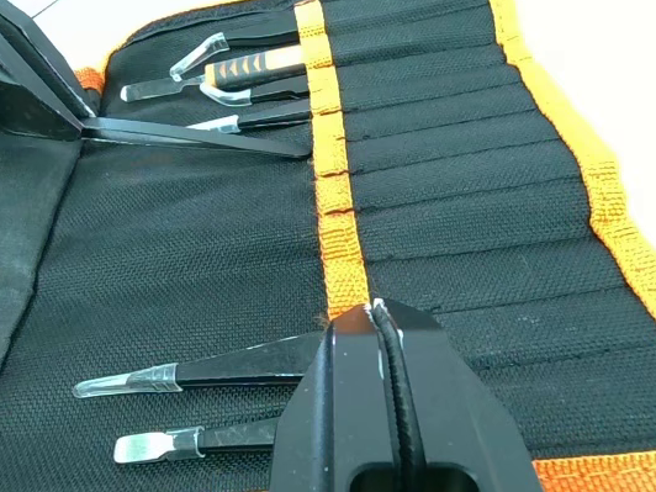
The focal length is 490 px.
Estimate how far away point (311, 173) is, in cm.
15.0
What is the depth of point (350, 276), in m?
0.120
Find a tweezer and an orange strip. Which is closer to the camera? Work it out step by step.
Tweezer: pixel (280, 31), depth ≈ 19.1 cm
Orange strip: pixel (343, 268), depth ≈ 12.2 cm
Depths: 12.2 < 19.1
Answer: orange strip
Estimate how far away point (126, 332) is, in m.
0.128
